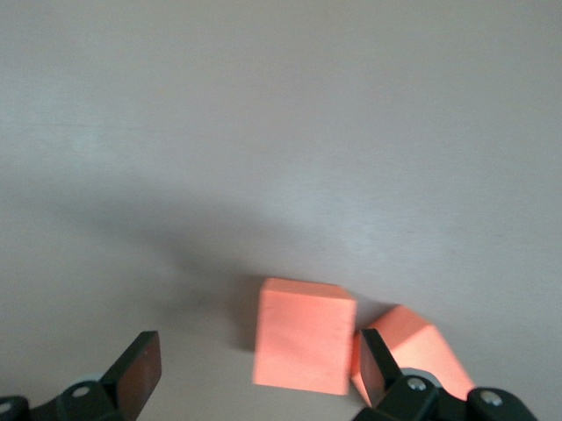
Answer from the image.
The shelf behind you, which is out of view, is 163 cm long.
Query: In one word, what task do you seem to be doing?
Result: Grasping
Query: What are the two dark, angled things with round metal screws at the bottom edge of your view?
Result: They are the fingers of my own gripper.
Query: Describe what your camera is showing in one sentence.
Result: Two orange blocks sit close together on a plain grey surface, with black gripper fingers reaching in from the bottom edge.
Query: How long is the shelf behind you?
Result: 163 cm long
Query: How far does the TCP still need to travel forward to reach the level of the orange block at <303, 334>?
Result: About 0.054m.
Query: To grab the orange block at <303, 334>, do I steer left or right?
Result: Right.
